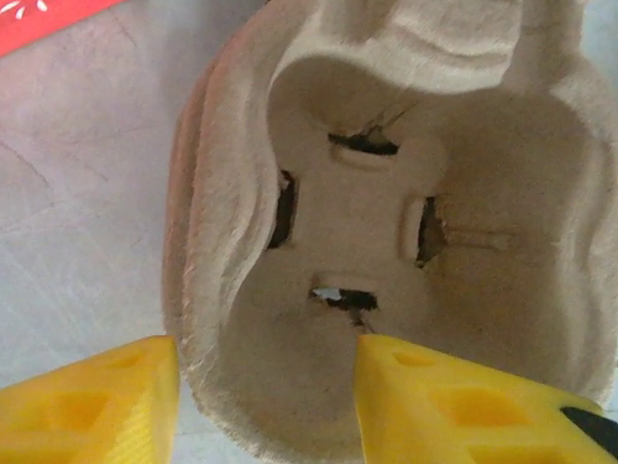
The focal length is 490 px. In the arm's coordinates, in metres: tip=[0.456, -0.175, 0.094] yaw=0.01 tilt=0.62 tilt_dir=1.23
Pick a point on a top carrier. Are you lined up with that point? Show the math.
Top carrier: at (392, 191)
Where the gripper would land if it went straight down: (260, 357)
Gap right in the image ≈ 0.049 m
Gap up in the image ≈ 0.038 m
Image right, in the arm's axes = (cos(yaw), sin(yaw)) = (cos(0.01), sin(0.01)) = (1.000, 0.010)
Image up, in the arm's axes = (-sin(yaw), cos(yaw)) = (-0.010, 1.000)
Move = gap right × image right + gap up × image up = 0.049 × (1.000, 0.010) + 0.038 × (-0.010, 1.000) = (0.049, 0.038) m
Goal = tip + move = (0.456, -0.175) + (0.049, 0.038) = (0.505, -0.137) m
Length of the move = √(0.049² + 0.038²) = 0.062 m
Lined up (within 0.02 m)? 0.062 ≥ 0.02, so no
